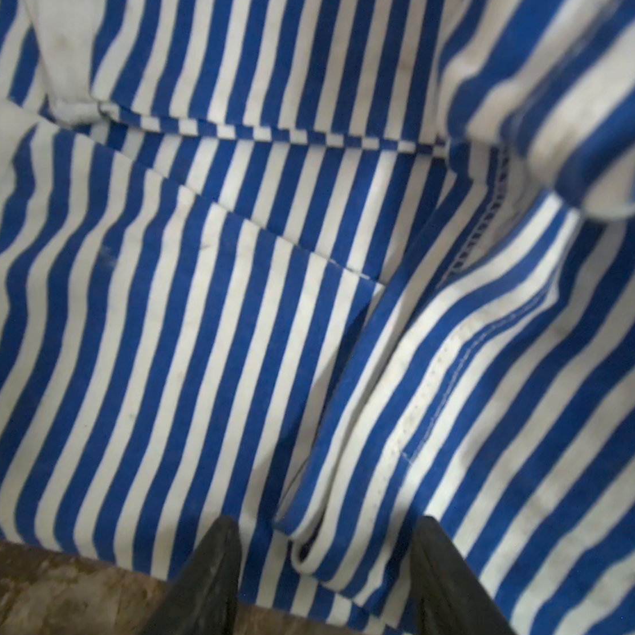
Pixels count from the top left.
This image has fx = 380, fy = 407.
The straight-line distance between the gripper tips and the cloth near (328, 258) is 2.6 inches.
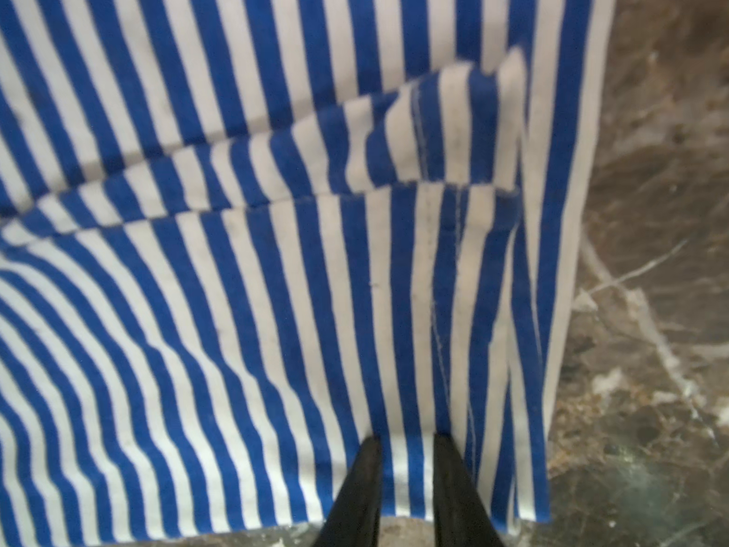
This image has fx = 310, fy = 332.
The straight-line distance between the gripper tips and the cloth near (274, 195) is 3.1 inches.
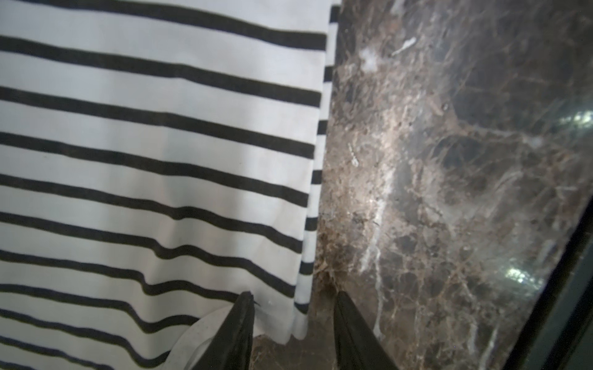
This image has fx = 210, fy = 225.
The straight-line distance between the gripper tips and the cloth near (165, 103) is 3.8 inches.
